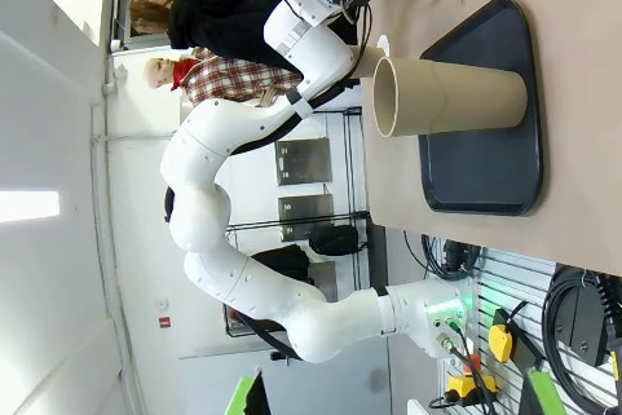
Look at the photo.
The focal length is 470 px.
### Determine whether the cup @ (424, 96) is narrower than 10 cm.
Yes.

